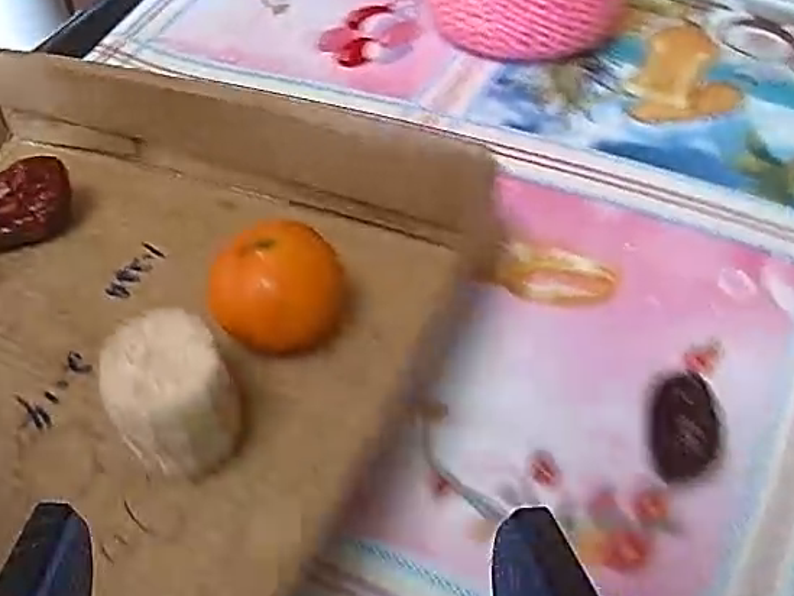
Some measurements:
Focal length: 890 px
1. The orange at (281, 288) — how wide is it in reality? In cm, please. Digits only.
3.6
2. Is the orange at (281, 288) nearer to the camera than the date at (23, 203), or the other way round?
orange
